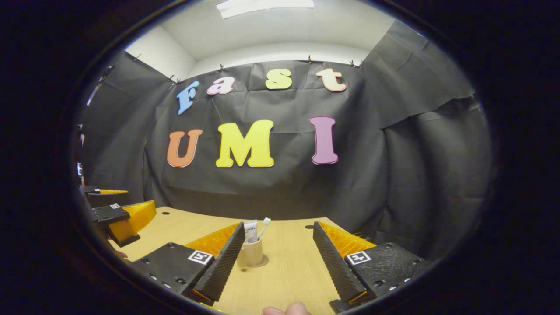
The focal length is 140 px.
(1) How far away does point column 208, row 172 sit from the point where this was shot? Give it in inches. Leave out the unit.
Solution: 31.8
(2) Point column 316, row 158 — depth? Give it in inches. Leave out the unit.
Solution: 29.2
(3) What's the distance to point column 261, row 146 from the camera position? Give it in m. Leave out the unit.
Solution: 0.812
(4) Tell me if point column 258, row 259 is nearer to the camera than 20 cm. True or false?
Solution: false
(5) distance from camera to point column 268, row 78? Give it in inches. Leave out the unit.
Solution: 38.3
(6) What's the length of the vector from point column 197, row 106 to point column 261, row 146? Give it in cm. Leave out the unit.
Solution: 78.4
